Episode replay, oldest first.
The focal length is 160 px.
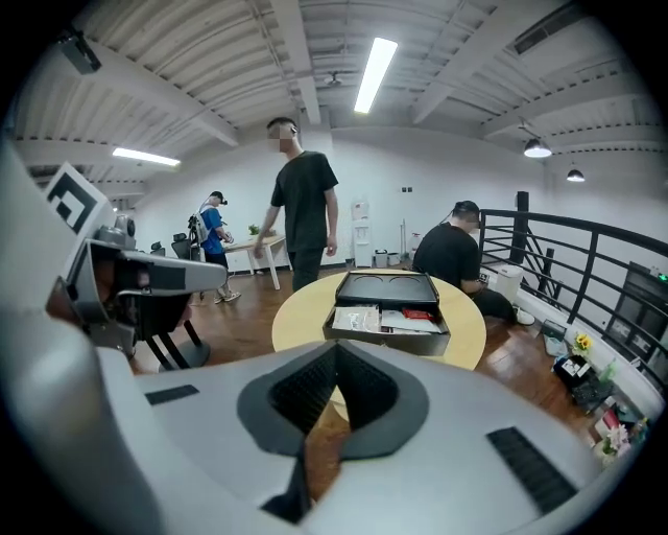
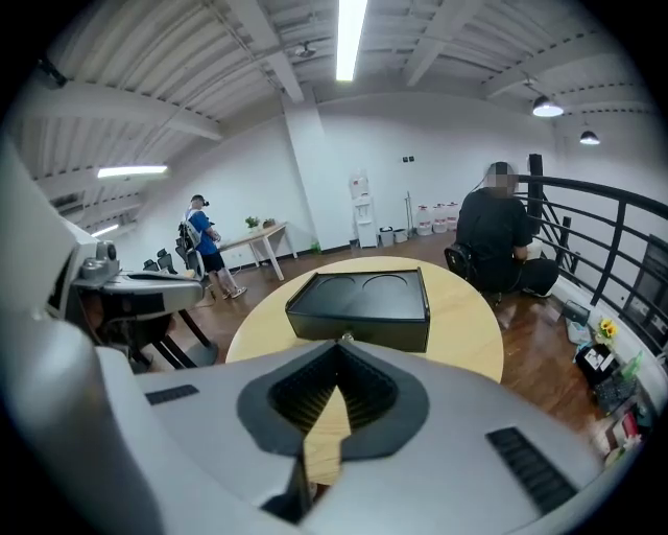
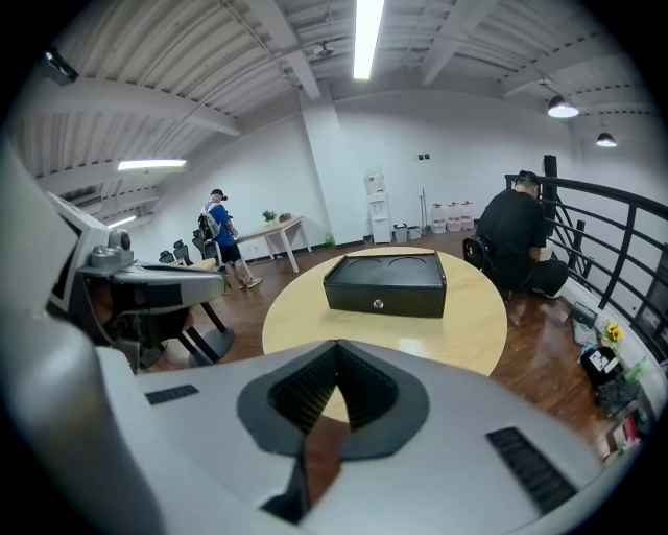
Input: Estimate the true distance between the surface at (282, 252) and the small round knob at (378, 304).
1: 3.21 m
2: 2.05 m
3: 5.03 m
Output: 1
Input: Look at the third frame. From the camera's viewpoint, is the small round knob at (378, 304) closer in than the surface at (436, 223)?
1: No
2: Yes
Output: 2
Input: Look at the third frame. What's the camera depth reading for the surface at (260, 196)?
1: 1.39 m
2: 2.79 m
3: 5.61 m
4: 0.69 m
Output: 2
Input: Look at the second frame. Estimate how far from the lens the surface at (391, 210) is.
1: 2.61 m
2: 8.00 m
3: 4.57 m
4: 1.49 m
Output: 1
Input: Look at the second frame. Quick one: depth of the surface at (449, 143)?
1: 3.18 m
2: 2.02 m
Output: 2
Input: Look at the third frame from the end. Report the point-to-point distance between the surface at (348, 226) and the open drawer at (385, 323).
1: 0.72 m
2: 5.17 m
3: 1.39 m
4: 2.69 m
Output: 4
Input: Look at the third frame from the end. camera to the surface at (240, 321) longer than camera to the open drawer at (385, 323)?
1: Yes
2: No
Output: 1
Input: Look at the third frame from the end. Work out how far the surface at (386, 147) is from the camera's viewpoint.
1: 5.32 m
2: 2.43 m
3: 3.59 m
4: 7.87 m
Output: 2
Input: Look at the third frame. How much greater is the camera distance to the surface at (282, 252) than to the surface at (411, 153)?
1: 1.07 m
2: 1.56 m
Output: 1
